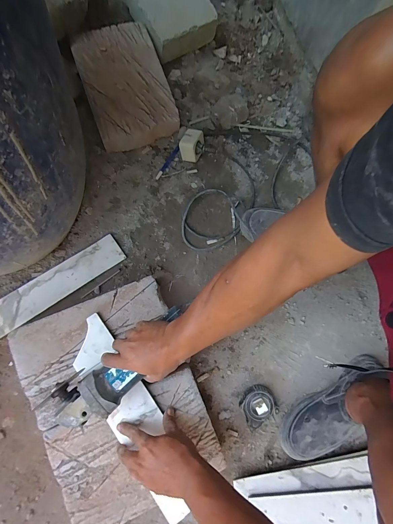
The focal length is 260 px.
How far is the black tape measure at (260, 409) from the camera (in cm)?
57.4
